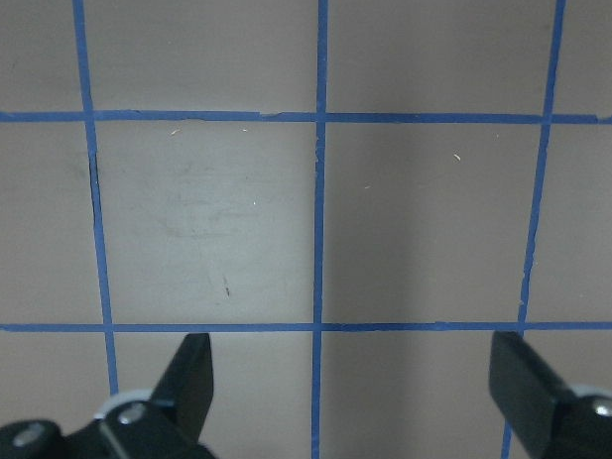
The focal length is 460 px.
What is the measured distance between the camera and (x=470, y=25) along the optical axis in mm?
463

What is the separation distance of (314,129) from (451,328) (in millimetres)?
279

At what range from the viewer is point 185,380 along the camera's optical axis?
118 mm

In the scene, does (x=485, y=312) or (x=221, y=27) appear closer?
(x=221, y=27)

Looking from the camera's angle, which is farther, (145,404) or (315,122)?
(315,122)

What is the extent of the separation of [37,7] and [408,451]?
0.643m

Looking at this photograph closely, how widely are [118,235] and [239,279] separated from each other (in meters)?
0.140

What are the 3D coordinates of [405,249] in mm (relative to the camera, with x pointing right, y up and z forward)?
(111, -22, 517)

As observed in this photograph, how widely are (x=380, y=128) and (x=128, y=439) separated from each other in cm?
43.7

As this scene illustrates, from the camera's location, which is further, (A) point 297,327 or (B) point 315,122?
(A) point 297,327

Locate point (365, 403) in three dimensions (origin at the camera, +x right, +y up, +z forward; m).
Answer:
(0.072, -0.212, 0.562)

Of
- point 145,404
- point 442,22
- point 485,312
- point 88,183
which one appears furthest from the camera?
point 485,312

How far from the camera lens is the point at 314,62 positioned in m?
0.471

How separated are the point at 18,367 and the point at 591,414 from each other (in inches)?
24.16

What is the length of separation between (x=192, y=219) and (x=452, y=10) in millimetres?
345

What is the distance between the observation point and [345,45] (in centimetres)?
46.7

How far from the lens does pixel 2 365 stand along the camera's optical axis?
1.796 feet

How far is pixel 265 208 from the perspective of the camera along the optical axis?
0.506 meters

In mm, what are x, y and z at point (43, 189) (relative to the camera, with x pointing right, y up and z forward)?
(-280, 42, 500)

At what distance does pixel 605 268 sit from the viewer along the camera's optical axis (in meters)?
0.523

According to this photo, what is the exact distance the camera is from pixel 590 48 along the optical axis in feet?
1.537

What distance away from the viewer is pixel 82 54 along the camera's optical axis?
0.469 meters

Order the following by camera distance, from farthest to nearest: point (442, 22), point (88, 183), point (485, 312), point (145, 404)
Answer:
point (485, 312) > point (88, 183) > point (442, 22) > point (145, 404)
